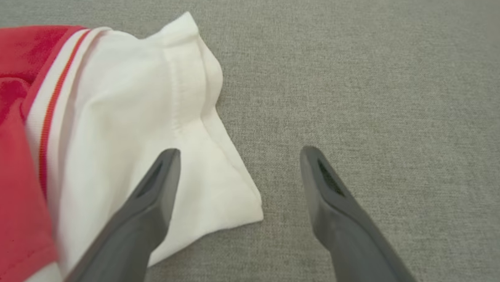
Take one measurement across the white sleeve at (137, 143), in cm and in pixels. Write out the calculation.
True size ≈ 8.0 cm
Opposite edges: (48, 160), (225, 128)
Apparent size = sqrt((225 - 48)^2 + (160 - 128)^2) = 180 px
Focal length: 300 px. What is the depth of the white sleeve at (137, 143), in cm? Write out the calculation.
Depth = focal length * true size / apparent size = 300 * 8.0 / 180 = 13.3 cm
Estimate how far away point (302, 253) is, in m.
0.129
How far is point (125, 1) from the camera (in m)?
0.239
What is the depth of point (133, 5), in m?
0.236
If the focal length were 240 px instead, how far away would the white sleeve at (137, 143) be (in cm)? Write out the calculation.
Depth = focal length * true size / apparent size = 240 * 8.0 / 180 = 10.7 cm
